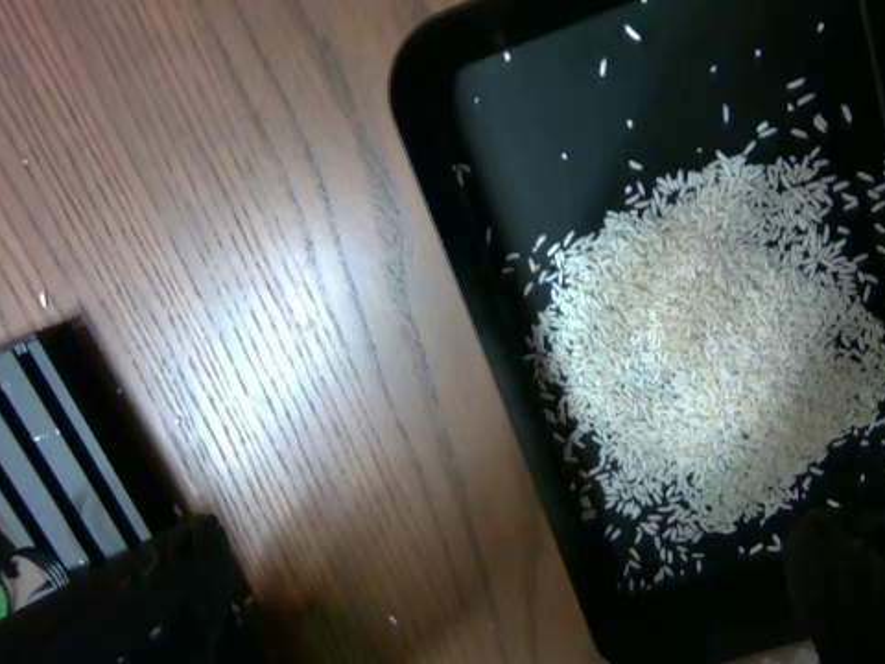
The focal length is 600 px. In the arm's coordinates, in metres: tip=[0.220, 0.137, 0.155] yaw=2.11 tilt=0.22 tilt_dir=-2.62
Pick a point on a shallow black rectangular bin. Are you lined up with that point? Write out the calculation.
Shallow black rectangular bin: pixel (509, 111)
Going straight down, the gripper lands at: (500, 323)
Offset right in the picture ~ 0.003 m
Offset up in the picture ~ 0.085 m
Picture right, in the arm's axes = (cos(yaw), sin(yaw)) = (cos(2.11), sin(2.11)) = (-0.513, 0.858)
Picture up, in the arm's axes = (-sin(yaw), cos(yaw)) = (-0.858, -0.513)
Move = offset right * picture right + offset up * picture up = 0.003 * (-0.513, 0.858) + 0.085 * (-0.858, -0.513) = (-0.074, -0.041) m
New position = tip + move = (0.220, 0.137) + (-0.074, -0.041) = (0.146, 0.096) m
Length of the move = sqrt((-0.074)**2 + (-0.041)**2) = 0.085 m
Lined up (within 0.02 m)? 0.085 >= 0.02, so no
